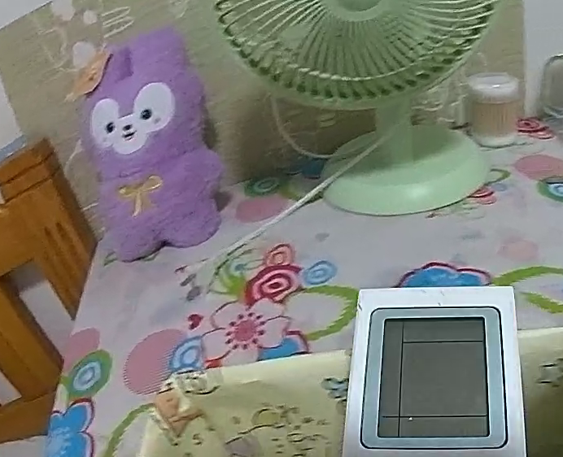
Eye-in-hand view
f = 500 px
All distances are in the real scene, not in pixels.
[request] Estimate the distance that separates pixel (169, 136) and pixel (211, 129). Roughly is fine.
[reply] 0.10 meters
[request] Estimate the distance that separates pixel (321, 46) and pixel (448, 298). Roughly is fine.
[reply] 0.26 meters
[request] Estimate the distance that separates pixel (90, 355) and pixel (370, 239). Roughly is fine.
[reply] 0.26 meters
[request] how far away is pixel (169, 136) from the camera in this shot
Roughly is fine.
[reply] Somewhere near 0.47 meters.
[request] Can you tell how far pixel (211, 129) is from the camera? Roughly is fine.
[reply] I'd estimate 0.56 meters.
